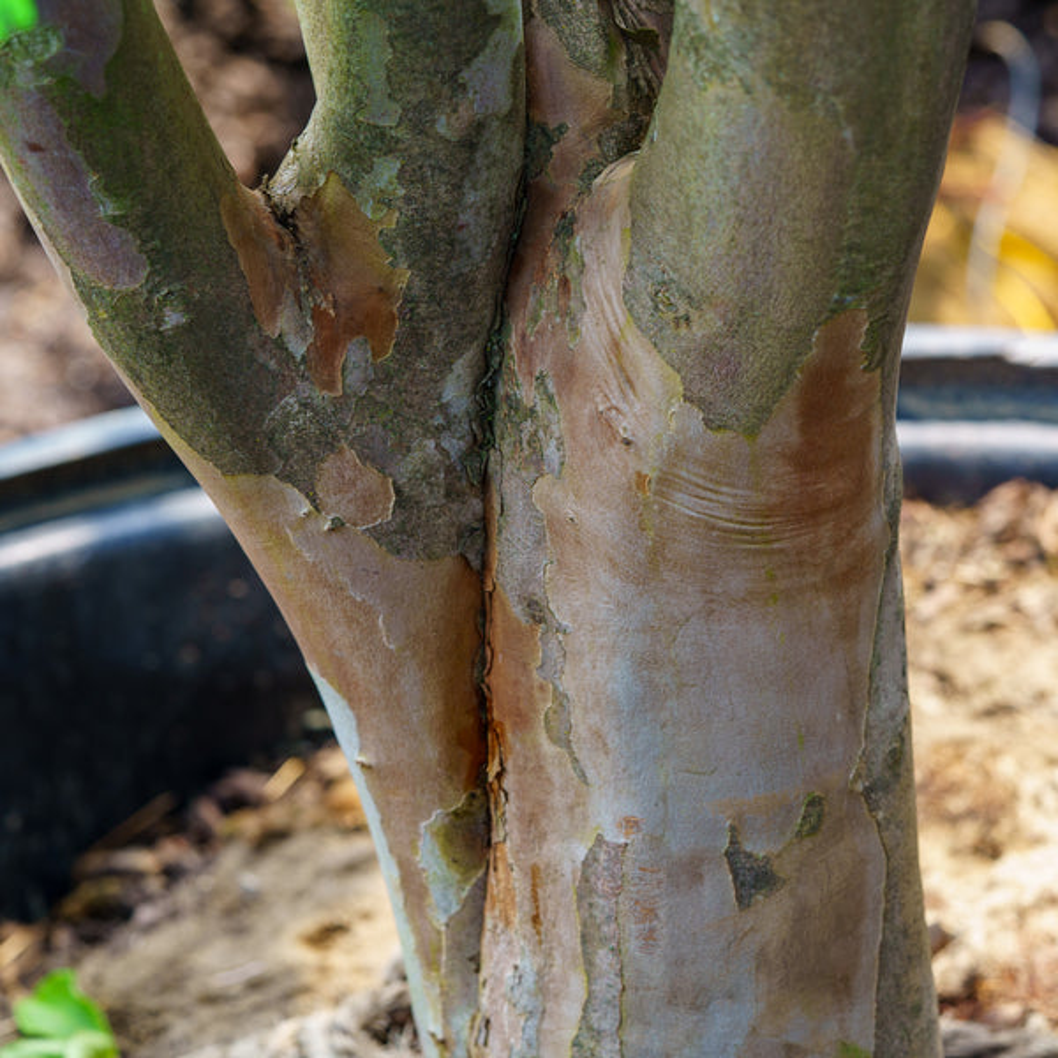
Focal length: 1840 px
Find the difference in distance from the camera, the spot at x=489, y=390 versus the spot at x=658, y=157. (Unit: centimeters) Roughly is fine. 6 centimeters
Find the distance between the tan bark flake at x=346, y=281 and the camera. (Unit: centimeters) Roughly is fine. 37 centimeters
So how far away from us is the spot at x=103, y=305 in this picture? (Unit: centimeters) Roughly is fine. 35 centimeters
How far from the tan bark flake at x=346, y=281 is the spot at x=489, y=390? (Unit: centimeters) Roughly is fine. 4 centimeters
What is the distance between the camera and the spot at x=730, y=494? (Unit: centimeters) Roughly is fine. 35 centimeters
